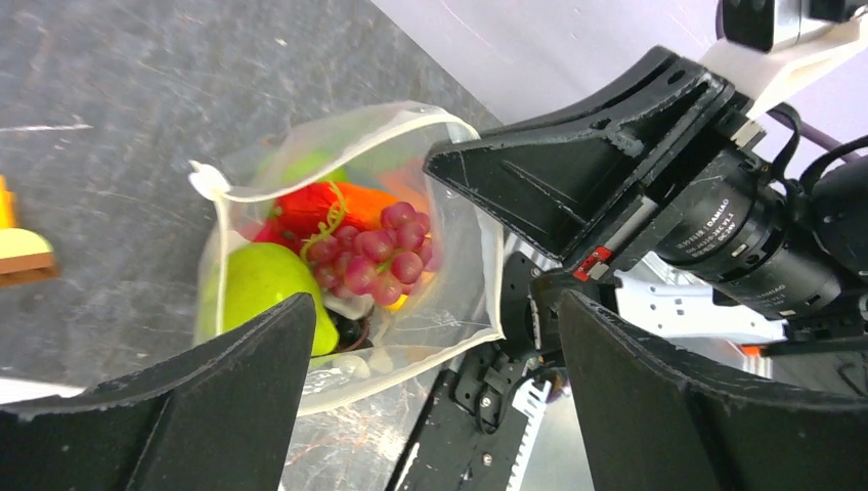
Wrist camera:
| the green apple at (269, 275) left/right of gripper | Left |
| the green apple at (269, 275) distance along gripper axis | 73 mm |
